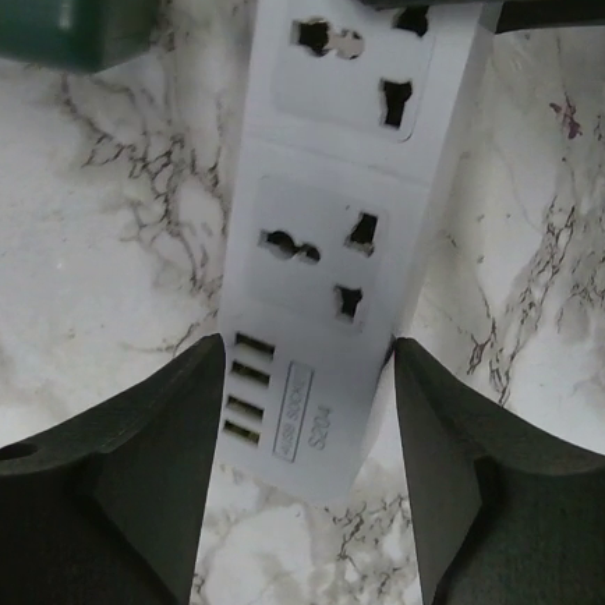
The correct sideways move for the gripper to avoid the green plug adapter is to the right.
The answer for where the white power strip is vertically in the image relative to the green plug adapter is down.
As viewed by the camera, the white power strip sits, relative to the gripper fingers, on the right.
